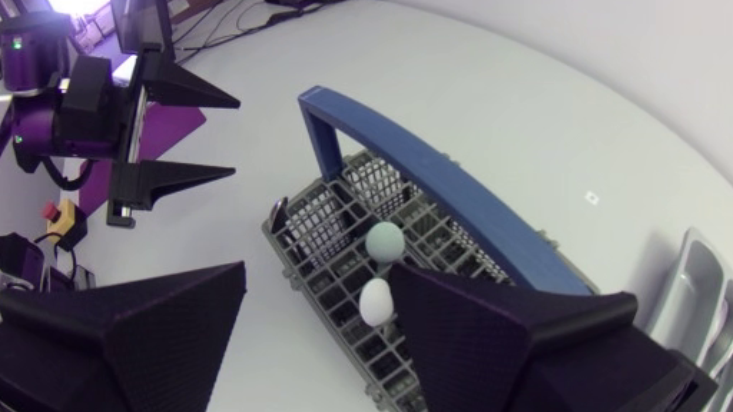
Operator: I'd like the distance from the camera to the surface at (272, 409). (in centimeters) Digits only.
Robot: 27
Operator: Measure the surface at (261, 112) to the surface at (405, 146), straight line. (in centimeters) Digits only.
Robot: 47
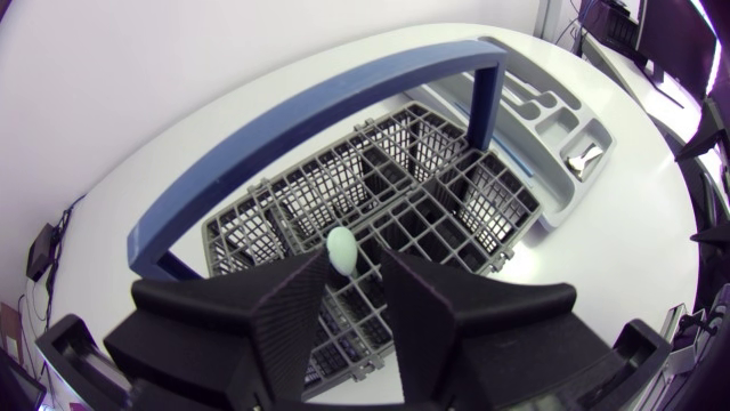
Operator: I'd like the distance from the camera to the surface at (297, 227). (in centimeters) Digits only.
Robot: 17
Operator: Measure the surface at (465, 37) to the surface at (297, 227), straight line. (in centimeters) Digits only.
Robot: 65
